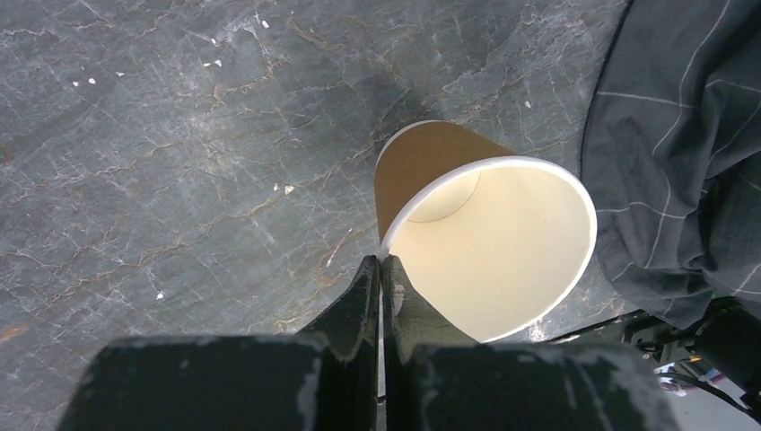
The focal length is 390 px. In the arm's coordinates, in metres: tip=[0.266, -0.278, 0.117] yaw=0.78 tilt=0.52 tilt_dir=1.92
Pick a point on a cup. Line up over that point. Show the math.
Cup: pixel (487, 220)
Where the gripper would land: (343, 179)
Gap right in the image ~ 0.069 m
Gap up in the image ~ -0.009 m
Image right, in the arm's axes = (cos(yaw), sin(yaw)) = (cos(0.78), sin(0.78)) = (0.711, 0.703)
Image up, in the arm's axes = (-sin(yaw), cos(yaw)) = (-0.703, 0.711)
Move = gap right * image right + gap up * image up = 0.069 * (0.711, 0.703) + (-0.009) * (-0.703, 0.711) = (0.055, 0.042) m
Goal = tip + move = (0.266, -0.278) + (0.055, 0.042) = (0.321, -0.236) m
Length of the move = sqrt(0.055**2 + 0.042**2) = 0.069 m
Lined up already (within 0.02 m)? 0.069 >= 0.02, so no
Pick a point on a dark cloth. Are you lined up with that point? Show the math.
Dark cloth: pixel (672, 134)
Where the gripper would land: (343, 179)
Gap right in the image ~ 0.240 m
Gap up in the image ~ 0.018 m
Image right, in the arm's axes = (cos(yaw), sin(yaw)) = (cos(0.78), sin(0.78)) = (0.711, 0.703)
Image up, in the arm's axes = (-sin(yaw), cos(yaw)) = (-0.703, 0.711)
Move = gap right * image right + gap up * image up = 0.240 * (0.711, 0.703) + 0.018 * (-0.703, 0.711) = (0.158, 0.182) m
Goal = tip + move = (0.266, -0.278) + (0.158, 0.182) = (0.424, -0.096) m
Length of the move = sqrt(0.158**2 + 0.182**2) = 0.241 m
Lined up (within 0.02 m)? 0.241 >= 0.02, so no
